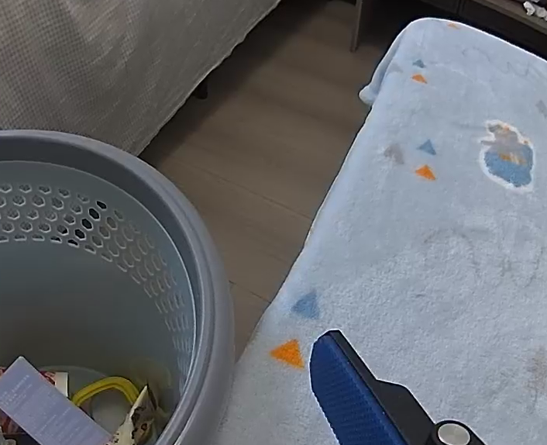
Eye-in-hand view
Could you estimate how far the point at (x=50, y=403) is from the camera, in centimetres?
The point at (x=50, y=403) sits about 31.7 centimetres away.
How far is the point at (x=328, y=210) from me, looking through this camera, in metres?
Around 0.290 metres.
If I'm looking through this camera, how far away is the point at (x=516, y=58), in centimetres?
48.9 centimetres or so.
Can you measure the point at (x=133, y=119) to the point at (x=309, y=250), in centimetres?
They're about 57.7 centimetres apart.
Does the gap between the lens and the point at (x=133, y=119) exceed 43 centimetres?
Yes
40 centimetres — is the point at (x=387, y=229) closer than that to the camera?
Yes
